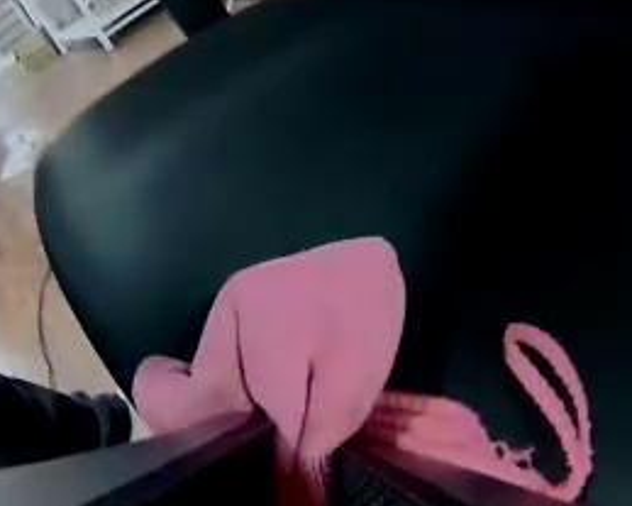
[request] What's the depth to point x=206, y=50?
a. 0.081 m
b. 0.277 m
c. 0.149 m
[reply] b
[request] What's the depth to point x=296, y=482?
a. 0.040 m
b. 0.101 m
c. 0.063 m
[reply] b
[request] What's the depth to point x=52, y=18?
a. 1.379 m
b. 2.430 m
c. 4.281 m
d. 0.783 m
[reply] b
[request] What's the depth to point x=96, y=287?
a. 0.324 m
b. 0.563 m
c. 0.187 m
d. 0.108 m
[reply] c
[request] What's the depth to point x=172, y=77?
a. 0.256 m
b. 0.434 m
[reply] a
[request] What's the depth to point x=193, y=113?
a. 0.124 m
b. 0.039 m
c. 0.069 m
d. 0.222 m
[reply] d
